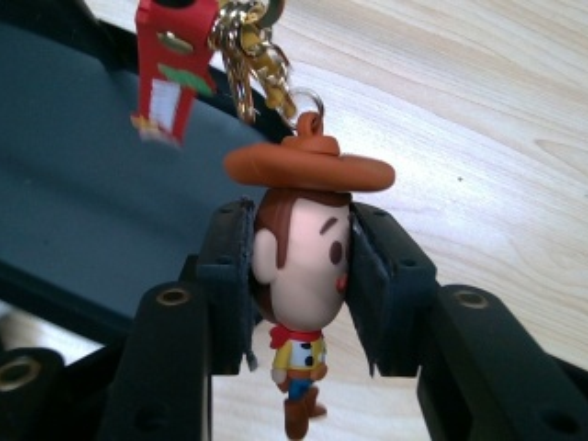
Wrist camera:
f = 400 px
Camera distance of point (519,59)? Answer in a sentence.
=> Point (519,59) sits 252 mm from the camera.
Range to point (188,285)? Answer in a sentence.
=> The camera is separated from point (188,285) by 75 mm.
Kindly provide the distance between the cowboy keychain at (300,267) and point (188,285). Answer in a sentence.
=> The distance from the cowboy keychain at (300,267) to point (188,285) is 27 mm.
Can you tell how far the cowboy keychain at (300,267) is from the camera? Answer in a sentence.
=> In camera coordinates, the cowboy keychain at (300,267) has a depth of 91 mm.
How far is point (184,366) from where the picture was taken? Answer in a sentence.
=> Seen from the camera, point (184,366) lies at a depth of 55 mm.
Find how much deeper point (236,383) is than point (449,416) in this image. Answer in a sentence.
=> Point (236,383) is farther from the camera than point (449,416) by 158 mm.
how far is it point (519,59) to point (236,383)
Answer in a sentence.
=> The direct distance between point (519,59) and point (236,383) works out to 256 mm.
